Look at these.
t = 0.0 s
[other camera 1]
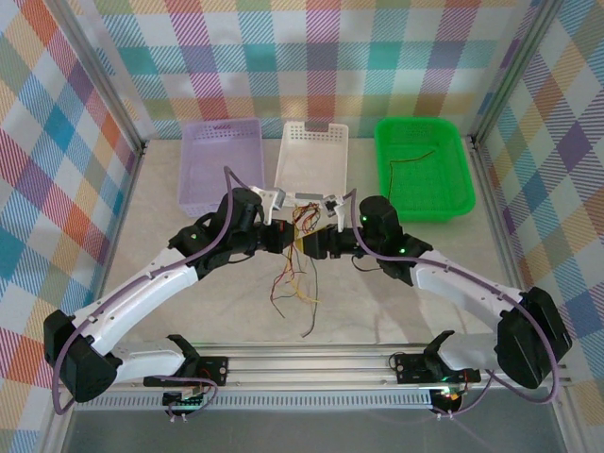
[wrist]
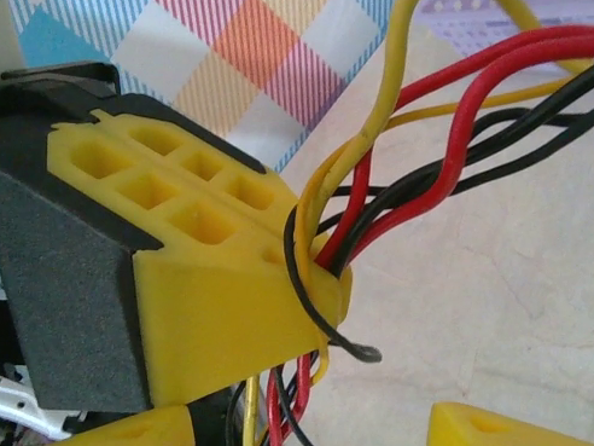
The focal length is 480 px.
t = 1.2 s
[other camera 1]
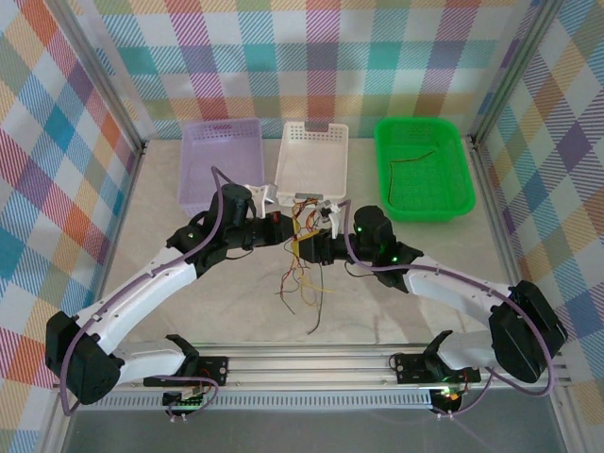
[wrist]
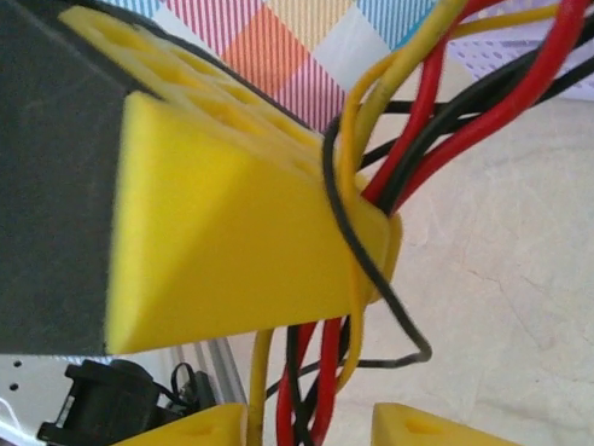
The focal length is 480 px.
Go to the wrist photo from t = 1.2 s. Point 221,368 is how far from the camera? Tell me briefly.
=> About 51.4 cm from the camera.
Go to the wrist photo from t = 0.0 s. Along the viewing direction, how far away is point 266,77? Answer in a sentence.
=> It's about 66.0 cm away.
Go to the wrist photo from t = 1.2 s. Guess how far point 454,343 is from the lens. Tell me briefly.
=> Close to 32.6 cm.
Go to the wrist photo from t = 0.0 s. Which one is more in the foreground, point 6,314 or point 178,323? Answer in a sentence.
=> Point 178,323 is closer.
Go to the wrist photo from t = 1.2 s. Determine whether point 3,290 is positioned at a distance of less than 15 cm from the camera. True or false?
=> true
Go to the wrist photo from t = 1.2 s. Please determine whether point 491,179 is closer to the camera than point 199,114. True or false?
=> false
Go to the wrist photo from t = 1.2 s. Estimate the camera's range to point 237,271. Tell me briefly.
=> Looks like 6.2 cm.
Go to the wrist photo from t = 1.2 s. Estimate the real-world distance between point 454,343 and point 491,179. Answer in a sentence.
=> My estimate is 14.5 cm.
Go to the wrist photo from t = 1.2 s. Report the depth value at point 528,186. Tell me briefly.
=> 36.0 cm.
